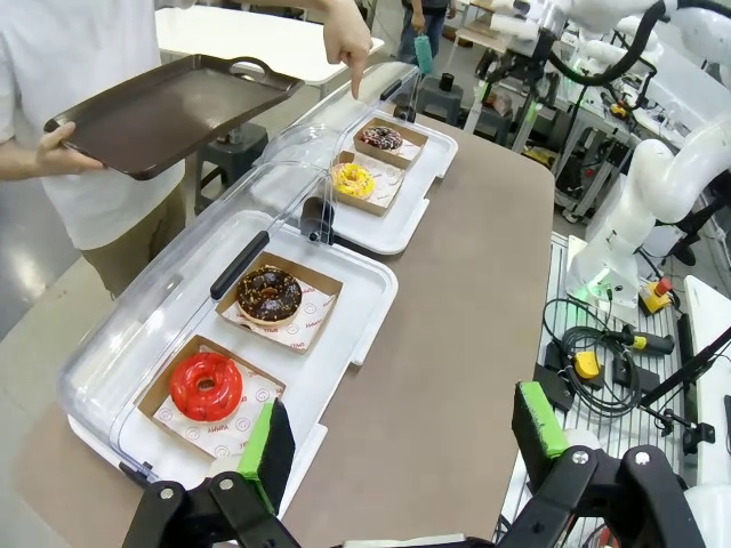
Prompt: In this picture, how far from the camera is the chocolate donut at column 271, row 292 (cm)? Roughly is fine.
Response: 57

Prompt: So is point column 362, row 284 further from the camera than 40 centimeters, would you say? (yes/no)
Response: yes

Prompt: From where this photo was taken, how far away is the red donut at column 207, row 385 (cm)? Roughly is fine.
Response: 49

Prompt: What distance is there between the yellow donut at column 352, row 178 and the chocolate donut at column 271, row 292 (cm)? Roughly is fine.
Response: 31

Prompt: Estimate how far from the lens point column 98, row 226 is. (Unit: cm) Roughly is fine.
Response: 72

Prompt: Looking at this photo, what's the depth of the yellow donut at column 352, row 178 (cm)? Roughly is fine.
Response: 78

